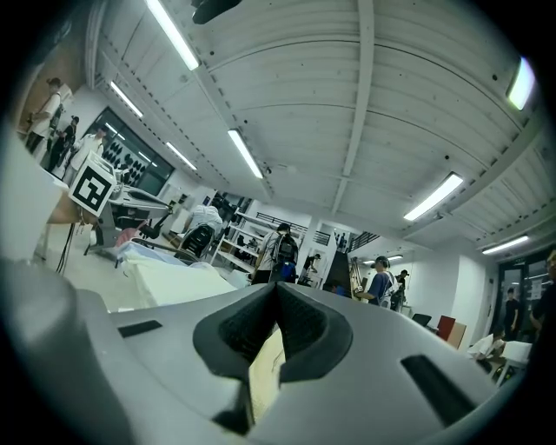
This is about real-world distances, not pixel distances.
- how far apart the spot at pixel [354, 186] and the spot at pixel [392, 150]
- Approx. 1.01 m.
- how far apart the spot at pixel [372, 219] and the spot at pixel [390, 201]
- Approx. 0.97 m.
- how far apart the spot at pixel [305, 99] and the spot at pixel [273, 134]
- Approx. 0.82 m.
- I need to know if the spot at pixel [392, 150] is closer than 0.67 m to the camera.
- No.
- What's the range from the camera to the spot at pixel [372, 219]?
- Approx. 2.98 m.
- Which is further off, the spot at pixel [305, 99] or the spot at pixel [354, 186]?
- The spot at pixel [354, 186].
